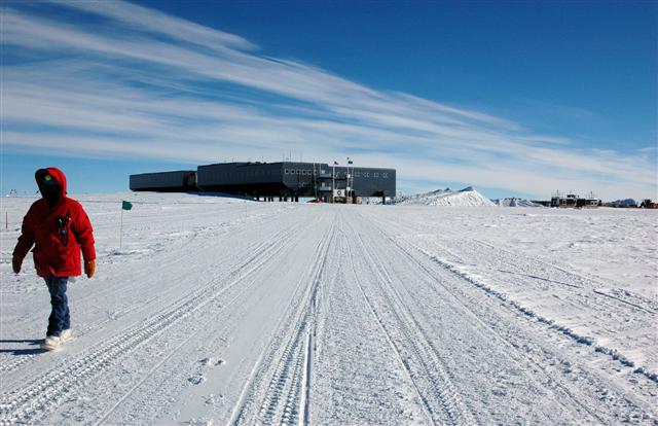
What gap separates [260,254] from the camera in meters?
12.7

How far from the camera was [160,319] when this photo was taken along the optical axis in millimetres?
6410

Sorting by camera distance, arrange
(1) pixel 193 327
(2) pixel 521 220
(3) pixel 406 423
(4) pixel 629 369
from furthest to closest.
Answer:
1. (2) pixel 521 220
2. (1) pixel 193 327
3. (4) pixel 629 369
4. (3) pixel 406 423

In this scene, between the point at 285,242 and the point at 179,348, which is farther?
the point at 285,242

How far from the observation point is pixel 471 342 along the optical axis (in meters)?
5.60

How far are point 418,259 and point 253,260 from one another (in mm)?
3973

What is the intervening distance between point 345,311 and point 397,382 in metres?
2.59

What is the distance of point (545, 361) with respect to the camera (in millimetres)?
5016

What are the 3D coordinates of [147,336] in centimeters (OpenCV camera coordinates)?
(-204, 139, 563)

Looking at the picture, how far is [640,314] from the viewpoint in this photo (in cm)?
723

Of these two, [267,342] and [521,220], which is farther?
[521,220]

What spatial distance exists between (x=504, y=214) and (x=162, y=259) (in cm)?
3184

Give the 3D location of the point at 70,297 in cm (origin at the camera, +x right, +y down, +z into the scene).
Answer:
(-395, 130, 768)

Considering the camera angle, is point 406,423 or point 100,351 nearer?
point 406,423

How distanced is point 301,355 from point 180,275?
17.8ft

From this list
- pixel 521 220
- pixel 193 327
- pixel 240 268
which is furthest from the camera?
pixel 521 220

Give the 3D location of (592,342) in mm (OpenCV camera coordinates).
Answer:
(2983, 1459, 5680)

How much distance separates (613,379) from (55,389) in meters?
4.89

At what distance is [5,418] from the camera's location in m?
3.63

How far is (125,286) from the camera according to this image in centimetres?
865

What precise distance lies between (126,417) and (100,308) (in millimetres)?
3772

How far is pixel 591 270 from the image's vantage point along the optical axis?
1145cm

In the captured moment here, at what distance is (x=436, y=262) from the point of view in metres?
11.8
